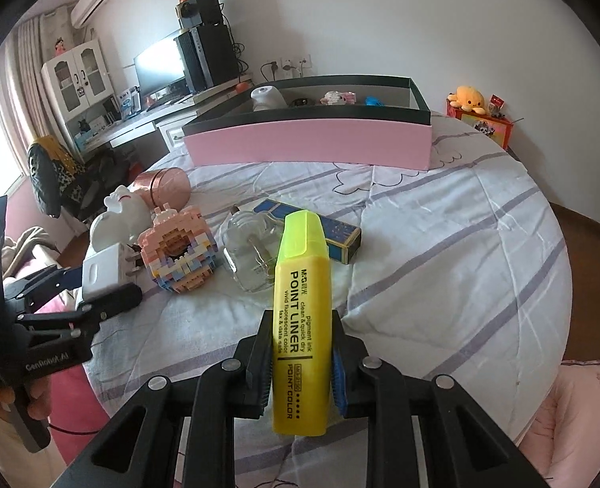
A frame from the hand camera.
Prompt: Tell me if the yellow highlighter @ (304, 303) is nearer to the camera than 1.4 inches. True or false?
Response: False.

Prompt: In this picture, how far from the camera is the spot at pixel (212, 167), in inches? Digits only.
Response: 10.4

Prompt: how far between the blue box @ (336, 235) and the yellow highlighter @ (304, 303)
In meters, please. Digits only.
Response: 0.059

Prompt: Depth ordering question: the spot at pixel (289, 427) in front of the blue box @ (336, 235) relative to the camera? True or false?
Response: True.

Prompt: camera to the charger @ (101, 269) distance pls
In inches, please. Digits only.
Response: 5.5

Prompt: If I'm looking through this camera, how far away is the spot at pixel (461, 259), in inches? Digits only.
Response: 4.8

